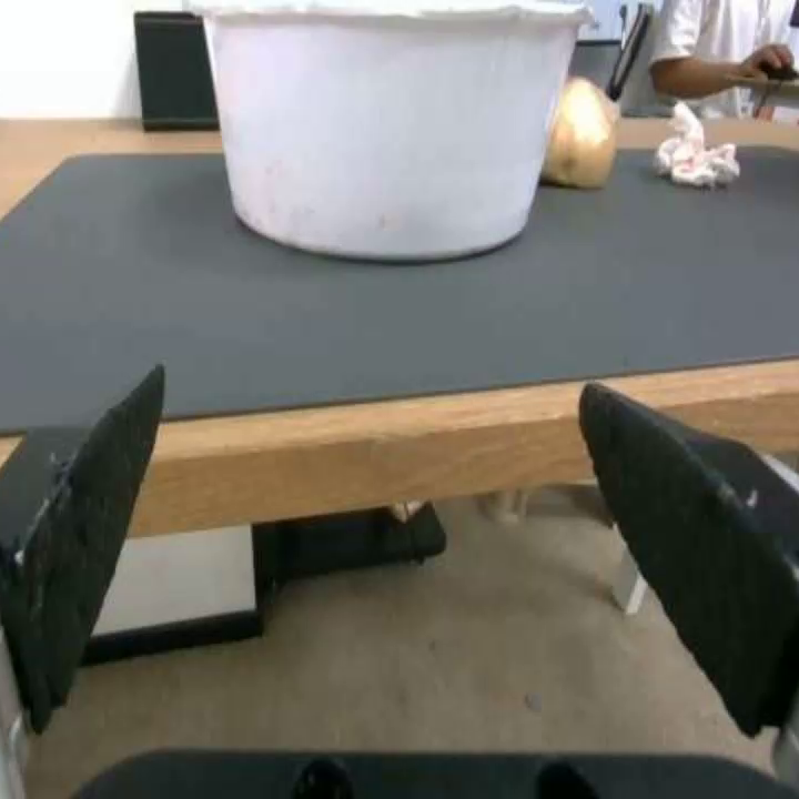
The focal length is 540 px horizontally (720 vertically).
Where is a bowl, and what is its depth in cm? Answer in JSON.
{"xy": [391, 120], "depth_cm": 25.6}
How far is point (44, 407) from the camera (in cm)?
17.9
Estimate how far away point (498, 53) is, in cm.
25.1
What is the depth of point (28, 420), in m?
0.172
